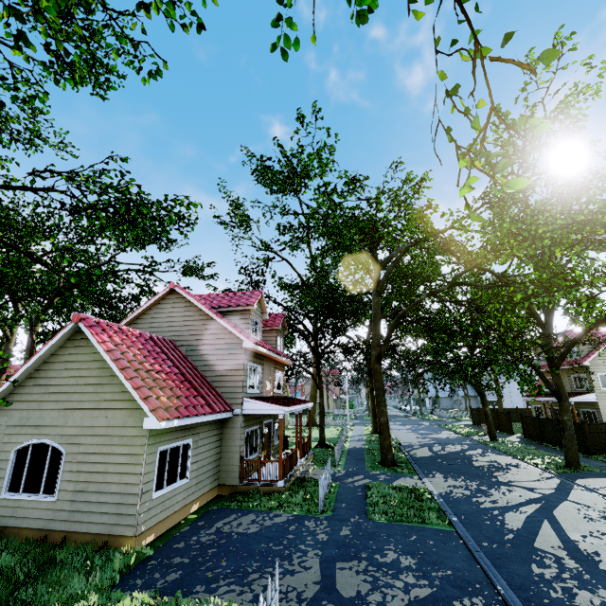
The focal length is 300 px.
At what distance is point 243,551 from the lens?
8.08 metres

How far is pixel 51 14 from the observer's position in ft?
14.4

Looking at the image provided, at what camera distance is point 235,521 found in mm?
9977

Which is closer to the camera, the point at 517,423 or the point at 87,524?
the point at 87,524

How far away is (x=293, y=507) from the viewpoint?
11164 millimetres

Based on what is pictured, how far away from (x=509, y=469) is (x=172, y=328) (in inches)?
800

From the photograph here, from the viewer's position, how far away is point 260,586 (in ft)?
21.9

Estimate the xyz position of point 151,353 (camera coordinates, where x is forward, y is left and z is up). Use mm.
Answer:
(11922, 5942, -1993)

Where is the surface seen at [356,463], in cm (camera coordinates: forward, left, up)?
(1859, -328, -985)

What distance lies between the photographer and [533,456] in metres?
20.2

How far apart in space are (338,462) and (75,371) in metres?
15.2

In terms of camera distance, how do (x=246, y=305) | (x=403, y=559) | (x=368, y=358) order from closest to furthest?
1. (x=403, y=559)
2. (x=246, y=305)
3. (x=368, y=358)

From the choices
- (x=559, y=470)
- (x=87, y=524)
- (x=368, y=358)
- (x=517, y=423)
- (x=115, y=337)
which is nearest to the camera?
(x=87, y=524)

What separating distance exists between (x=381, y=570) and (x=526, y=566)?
12.4 feet

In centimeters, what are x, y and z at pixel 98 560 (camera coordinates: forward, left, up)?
(746, 505, -633)

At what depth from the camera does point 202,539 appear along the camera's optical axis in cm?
873

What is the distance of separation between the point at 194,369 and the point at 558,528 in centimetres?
1444

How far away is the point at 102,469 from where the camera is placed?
885 centimetres

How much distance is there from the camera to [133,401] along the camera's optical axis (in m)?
9.30

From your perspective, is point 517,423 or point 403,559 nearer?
point 403,559

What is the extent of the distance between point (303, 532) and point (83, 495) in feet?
21.4

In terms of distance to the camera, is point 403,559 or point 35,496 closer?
point 403,559

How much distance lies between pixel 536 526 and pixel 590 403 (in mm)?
23739
